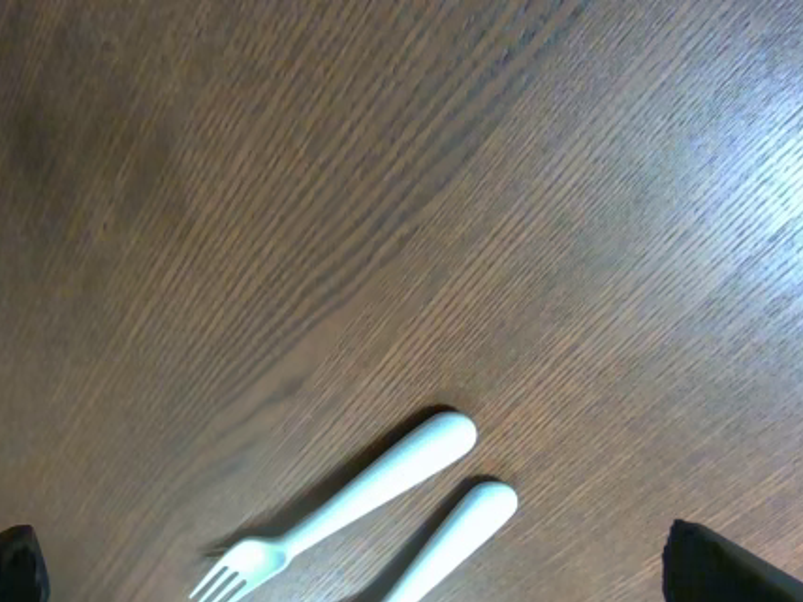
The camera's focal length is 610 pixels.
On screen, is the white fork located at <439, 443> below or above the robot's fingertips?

Above

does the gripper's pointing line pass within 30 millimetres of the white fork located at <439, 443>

No

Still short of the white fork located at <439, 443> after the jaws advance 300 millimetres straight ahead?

No

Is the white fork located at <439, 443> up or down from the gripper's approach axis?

Down

